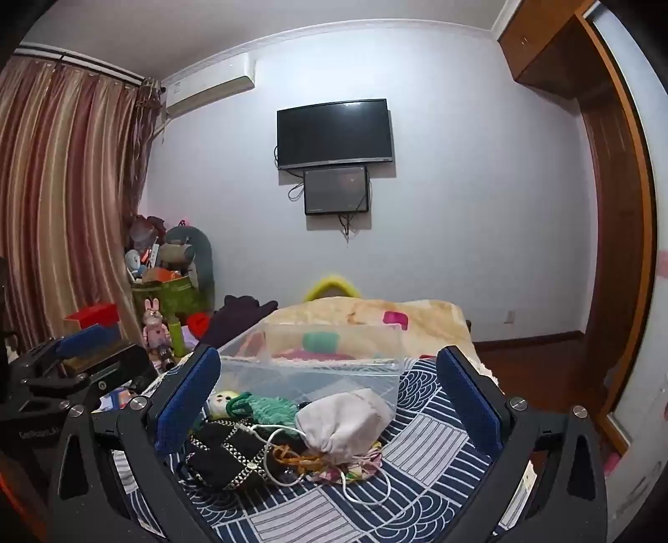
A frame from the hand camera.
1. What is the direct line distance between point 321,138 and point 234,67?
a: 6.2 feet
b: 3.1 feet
b
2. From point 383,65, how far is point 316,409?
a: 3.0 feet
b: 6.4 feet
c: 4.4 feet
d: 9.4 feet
b
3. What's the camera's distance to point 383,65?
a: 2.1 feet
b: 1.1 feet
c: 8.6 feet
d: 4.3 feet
d
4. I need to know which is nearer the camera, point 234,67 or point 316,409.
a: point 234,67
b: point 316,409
b
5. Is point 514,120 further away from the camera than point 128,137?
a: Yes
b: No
b
